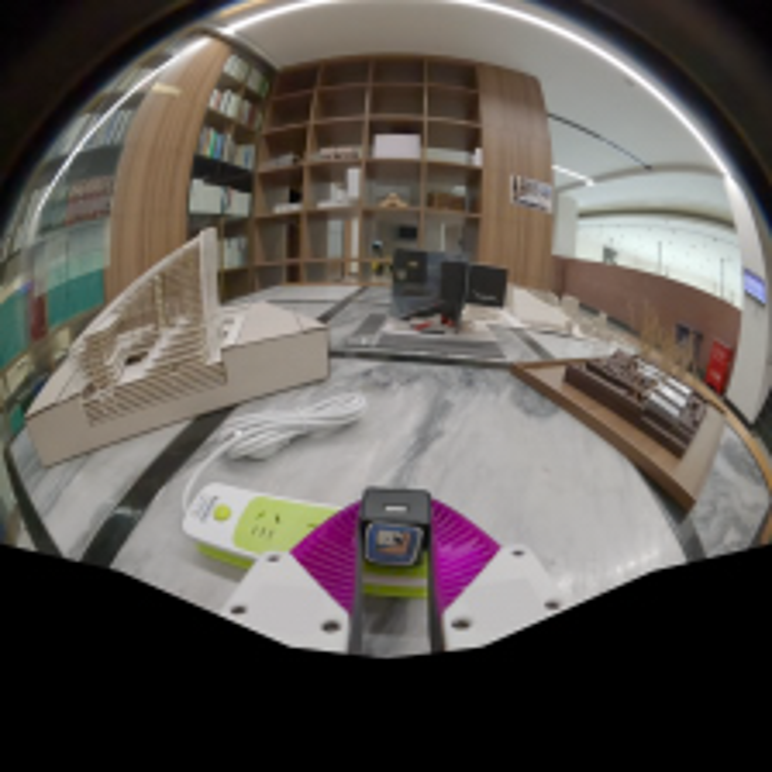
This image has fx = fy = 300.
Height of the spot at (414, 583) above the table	1.2 inches
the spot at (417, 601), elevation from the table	0.0 inches
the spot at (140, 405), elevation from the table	1.8 inches
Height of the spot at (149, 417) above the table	1.0 inches
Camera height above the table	8.1 inches
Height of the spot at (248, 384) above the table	1.1 inches
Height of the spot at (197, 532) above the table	1.2 inches
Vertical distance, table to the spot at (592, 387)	0.9 inches
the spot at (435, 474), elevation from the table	0.0 inches
